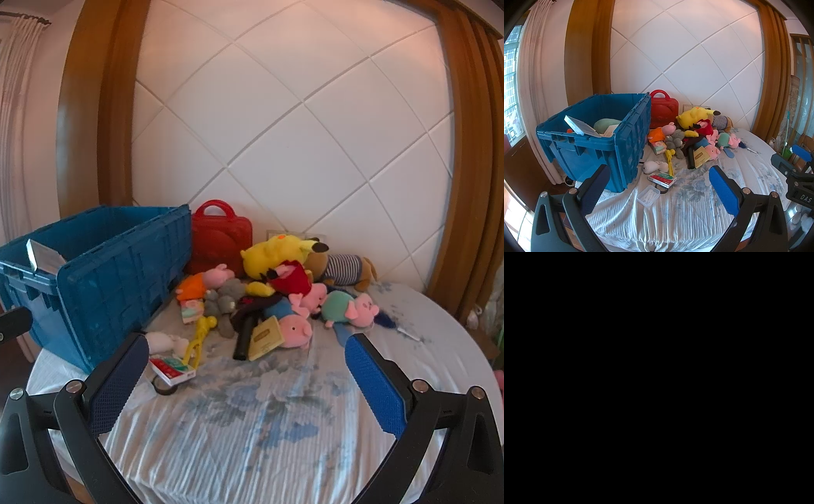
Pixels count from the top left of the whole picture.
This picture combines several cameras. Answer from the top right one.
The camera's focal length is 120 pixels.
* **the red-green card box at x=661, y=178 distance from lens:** 48.2 cm
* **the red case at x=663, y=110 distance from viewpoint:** 85.4 cm
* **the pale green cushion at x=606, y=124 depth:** 58.1 cm
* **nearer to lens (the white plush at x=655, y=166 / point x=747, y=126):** The white plush at x=655, y=166
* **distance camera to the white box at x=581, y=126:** 33.8 cm
